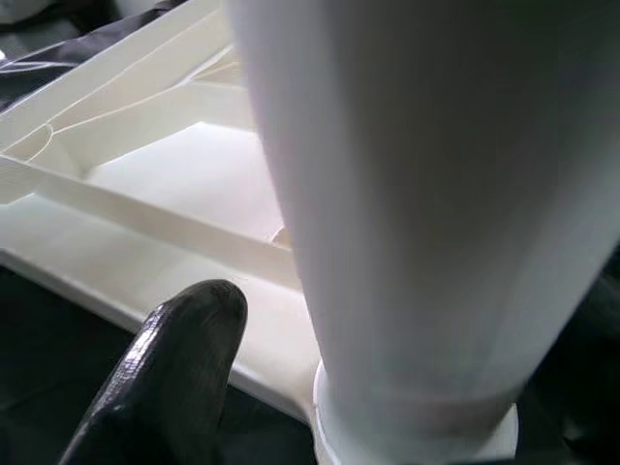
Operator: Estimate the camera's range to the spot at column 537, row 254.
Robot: The spot at column 537, row 254 sits about 0.054 m away.
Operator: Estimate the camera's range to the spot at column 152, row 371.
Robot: The spot at column 152, row 371 sits about 0.062 m away.
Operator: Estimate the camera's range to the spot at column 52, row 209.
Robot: The spot at column 52, row 209 sits about 0.198 m away.
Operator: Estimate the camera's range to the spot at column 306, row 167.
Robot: The spot at column 306, row 167 sits about 0.051 m away.
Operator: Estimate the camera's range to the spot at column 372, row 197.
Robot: The spot at column 372, row 197 sits about 0.050 m away.
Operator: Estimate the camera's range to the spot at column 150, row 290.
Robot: The spot at column 150, row 290 sits about 0.158 m away.
